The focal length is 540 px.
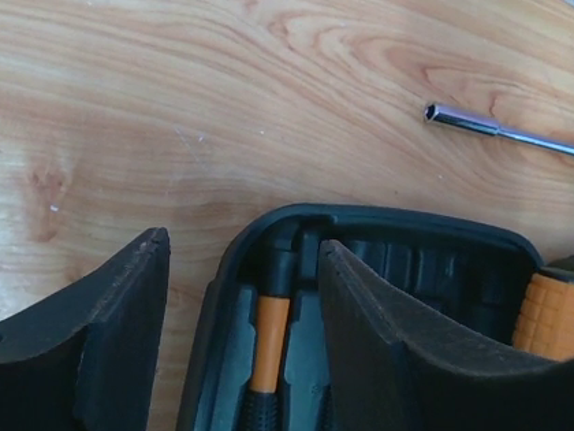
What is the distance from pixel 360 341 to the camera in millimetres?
98

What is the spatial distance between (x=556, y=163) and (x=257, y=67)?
6.45 inches

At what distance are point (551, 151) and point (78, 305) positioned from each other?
25.4 cm

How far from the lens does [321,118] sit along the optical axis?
223 millimetres

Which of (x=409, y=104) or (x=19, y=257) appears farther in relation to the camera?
(x=409, y=104)

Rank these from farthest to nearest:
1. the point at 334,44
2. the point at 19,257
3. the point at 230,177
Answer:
the point at 334,44, the point at 230,177, the point at 19,257

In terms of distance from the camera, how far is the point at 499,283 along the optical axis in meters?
0.234

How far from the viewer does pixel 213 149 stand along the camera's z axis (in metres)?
0.204

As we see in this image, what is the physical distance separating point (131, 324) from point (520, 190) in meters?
0.218

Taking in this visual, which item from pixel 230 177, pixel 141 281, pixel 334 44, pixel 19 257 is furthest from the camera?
pixel 334 44

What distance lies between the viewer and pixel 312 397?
0.189 m

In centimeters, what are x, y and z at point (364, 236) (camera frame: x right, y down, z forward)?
(2.9, 0.7, 20.4)

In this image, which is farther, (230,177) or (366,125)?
(366,125)

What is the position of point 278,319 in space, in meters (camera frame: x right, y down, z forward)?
(-0.003, 0.035, 0.184)

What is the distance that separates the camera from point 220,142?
0.205 metres

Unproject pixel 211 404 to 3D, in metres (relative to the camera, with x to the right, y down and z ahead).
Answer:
(-0.025, 0.060, 0.173)

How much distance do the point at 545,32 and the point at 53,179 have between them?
24.9 centimetres

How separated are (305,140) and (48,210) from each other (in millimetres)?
103

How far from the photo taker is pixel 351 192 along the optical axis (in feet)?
0.748

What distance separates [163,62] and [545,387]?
0.594ft

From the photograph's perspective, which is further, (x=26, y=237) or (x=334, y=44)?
(x=334, y=44)

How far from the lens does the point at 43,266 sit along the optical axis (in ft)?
0.584

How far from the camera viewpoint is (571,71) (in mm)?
284
